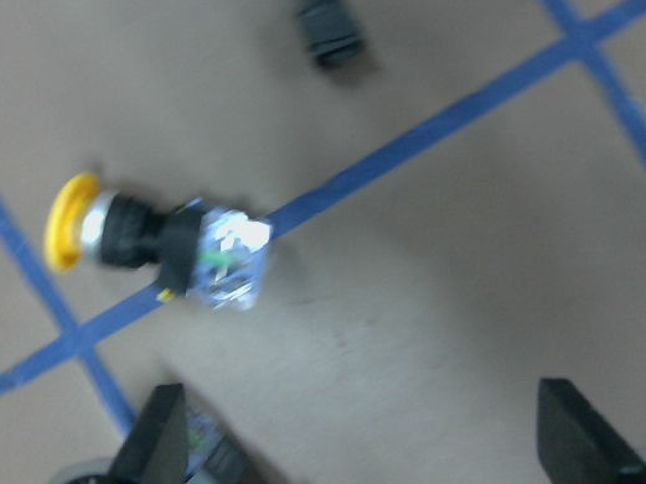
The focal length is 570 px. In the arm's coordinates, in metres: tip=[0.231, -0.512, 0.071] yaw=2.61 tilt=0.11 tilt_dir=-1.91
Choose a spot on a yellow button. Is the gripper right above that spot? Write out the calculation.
Yellow button: at (161, 243)
Where the gripper would land: (348, 327)
Offset right in the image ≈ -0.067 m
Offset up in the image ≈ 0.039 m
Image right, in the arm's axes = (cos(yaw), sin(yaw)) = (cos(2.61), sin(2.61)) = (-0.862, 0.507)
Image up, in the arm's axes = (-sin(yaw), cos(yaw)) = (-0.507, -0.862)
Move = offset right × image right + offset up × image up = -0.067 × (-0.862, 0.507) + 0.039 × (-0.507, -0.862) = (0.038, -0.068) m
Target = tip + move = (0.231, -0.512) + (0.038, -0.068) = (0.269, -0.580) m
Distance to move = √(0.038² + (-0.068)²) = 0.078 m
Lined up (within 0.02 m)? 0.078 ≥ 0.02, so no
